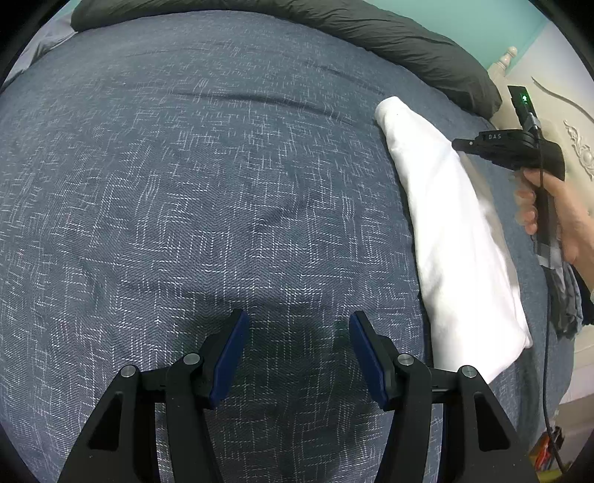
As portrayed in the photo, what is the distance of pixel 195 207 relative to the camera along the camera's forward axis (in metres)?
0.14

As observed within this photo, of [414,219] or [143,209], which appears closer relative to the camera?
[143,209]

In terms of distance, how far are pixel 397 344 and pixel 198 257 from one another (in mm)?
148

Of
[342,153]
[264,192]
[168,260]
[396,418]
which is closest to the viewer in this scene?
[396,418]

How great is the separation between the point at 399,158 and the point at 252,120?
0.496ft

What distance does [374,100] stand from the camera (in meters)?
0.31

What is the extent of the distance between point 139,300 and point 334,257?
5.10 inches

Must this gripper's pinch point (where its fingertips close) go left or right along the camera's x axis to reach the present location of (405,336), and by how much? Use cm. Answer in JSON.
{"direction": "right", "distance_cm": 8.0}

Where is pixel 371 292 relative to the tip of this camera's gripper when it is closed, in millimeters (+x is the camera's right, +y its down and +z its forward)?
(51, -8, 30)

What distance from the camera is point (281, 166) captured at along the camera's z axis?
0.17 m

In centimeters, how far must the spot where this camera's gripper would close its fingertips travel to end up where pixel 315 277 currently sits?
2.8

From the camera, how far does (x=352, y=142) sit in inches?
8.70

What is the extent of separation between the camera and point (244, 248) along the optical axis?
0.14 metres

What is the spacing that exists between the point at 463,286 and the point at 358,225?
105 millimetres

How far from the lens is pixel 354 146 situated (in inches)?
8.62

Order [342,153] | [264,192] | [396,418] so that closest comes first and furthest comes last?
[396,418], [264,192], [342,153]

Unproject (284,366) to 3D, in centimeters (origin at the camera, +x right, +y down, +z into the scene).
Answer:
(-1.0, 6.4, 12.2)

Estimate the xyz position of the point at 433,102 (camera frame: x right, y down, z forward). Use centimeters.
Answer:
(38.3, -44.3, 48.0)

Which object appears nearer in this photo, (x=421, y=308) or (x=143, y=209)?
(x=143, y=209)

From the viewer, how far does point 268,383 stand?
116 millimetres

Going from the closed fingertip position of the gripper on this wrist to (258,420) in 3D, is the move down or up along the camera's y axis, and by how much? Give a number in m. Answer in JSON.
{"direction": "down", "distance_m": 0.059}

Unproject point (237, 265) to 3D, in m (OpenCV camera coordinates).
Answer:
(-0.038, 0.006, 0.133)

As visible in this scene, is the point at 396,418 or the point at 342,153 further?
the point at 342,153

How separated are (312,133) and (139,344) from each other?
0.729ft

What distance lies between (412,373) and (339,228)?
121 millimetres

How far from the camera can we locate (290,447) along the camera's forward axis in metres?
0.10

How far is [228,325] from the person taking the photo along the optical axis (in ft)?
0.32
